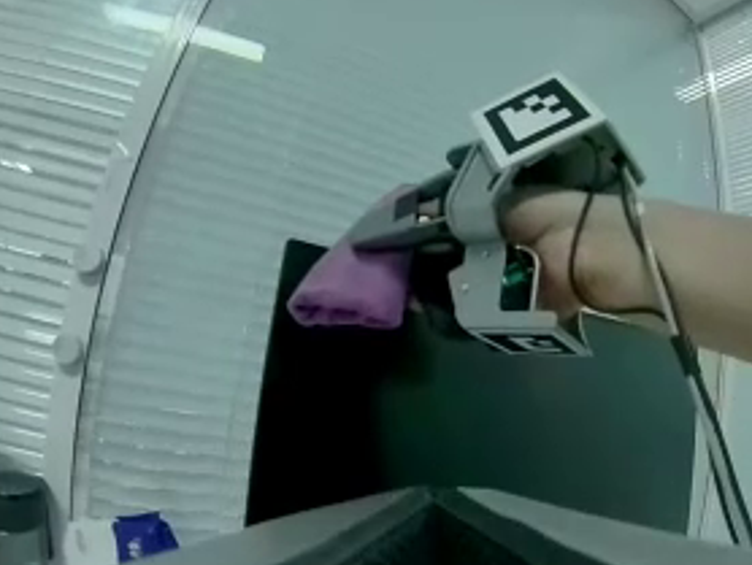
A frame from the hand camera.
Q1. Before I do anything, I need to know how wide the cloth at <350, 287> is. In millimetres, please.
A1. approx. 80 millimetres

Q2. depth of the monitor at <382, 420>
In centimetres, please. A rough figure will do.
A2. approx. 33 centimetres

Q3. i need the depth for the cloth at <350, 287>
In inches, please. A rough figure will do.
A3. approx. 12 inches

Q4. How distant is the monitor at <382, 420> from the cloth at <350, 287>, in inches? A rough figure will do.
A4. approx. 5 inches

